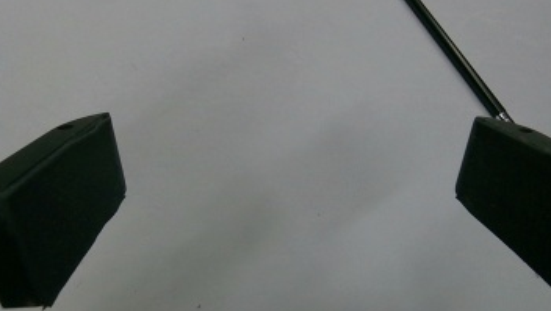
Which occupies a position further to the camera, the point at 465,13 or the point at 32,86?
the point at 465,13

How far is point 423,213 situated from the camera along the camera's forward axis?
15.9 cm

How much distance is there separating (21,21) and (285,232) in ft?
0.620

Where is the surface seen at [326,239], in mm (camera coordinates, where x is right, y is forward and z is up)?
(23, 152, -38)

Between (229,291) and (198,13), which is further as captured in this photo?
(198,13)

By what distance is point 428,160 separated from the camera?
0.169 m

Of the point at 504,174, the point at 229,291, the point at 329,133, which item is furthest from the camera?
the point at 329,133

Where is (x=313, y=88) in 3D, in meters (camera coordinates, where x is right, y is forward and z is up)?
(0.020, 0.181, 0.036)

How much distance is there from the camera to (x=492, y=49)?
197 mm

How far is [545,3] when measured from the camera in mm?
212

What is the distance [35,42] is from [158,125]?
0.089 metres

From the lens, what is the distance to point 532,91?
18.7 cm

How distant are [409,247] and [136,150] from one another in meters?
0.135

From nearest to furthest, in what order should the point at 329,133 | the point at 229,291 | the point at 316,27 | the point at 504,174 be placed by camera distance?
the point at 504,174 < the point at 229,291 < the point at 329,133 < the point at 316,27

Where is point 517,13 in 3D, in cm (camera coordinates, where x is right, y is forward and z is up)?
(14.8, 20.9, 8.7)

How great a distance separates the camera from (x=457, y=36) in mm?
199

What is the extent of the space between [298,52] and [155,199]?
10.9cm

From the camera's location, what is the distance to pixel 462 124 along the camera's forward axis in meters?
0.178

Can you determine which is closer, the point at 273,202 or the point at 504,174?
the point at 504,174

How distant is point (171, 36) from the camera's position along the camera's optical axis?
0.624 feet

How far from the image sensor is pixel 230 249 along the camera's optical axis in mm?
148

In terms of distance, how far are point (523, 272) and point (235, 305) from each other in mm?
128

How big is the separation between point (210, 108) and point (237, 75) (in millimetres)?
24
